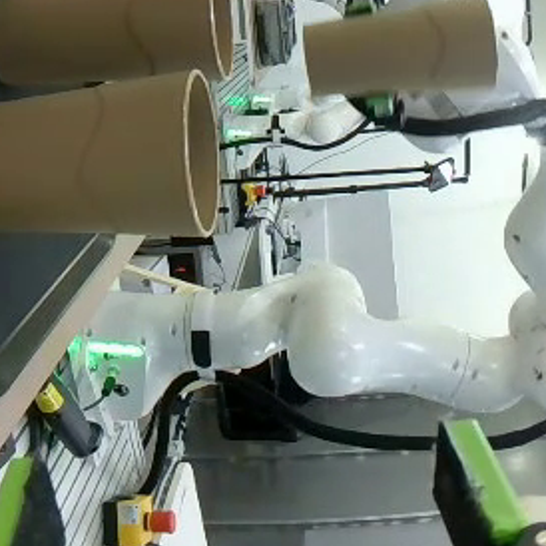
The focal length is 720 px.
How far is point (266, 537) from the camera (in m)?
2.99
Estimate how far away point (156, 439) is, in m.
1.21
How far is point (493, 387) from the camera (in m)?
0.88
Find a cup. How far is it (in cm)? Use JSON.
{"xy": [112, 158], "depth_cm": 33.5}
